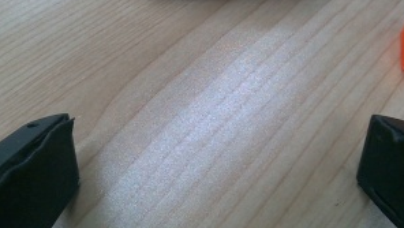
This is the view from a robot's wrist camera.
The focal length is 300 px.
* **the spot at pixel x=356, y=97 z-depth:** 4.4 inches.
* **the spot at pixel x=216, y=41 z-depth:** 4.8 inches.
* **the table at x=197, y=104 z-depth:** 4.3 inches.
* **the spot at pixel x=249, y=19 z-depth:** 5.0 inches.
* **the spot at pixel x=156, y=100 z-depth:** 4.3 inches.
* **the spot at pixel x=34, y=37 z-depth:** 4.8 inches.
